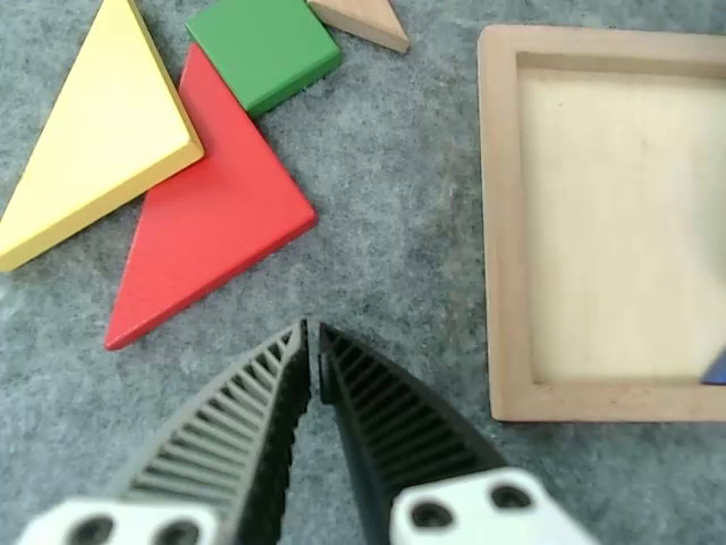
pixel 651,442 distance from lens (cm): 14.9
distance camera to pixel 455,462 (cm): 8.7
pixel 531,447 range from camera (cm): 14.6
